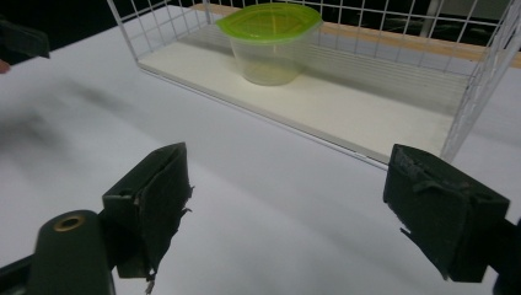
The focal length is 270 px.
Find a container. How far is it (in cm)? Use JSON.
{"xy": [270, 42], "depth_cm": 25.1}
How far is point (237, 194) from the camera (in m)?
0.222
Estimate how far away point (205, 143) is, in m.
0.271
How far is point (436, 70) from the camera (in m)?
0.298
